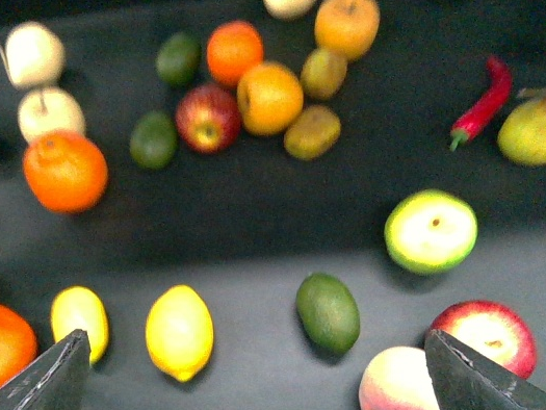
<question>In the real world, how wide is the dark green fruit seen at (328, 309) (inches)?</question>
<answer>2.2 inches</answer>
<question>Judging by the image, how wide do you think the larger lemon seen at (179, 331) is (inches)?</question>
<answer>2.9 inches</answer>
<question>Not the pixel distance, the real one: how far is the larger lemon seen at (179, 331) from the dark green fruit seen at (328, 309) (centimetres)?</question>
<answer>14.2 centimetres</answer>
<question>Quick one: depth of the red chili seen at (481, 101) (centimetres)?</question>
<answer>53.0 centimetres</answer>
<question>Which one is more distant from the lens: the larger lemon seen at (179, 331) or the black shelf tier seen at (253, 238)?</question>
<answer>The black shelf tier</answer>
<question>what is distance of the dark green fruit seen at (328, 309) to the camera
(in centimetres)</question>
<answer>39.4 centimetres</answer>
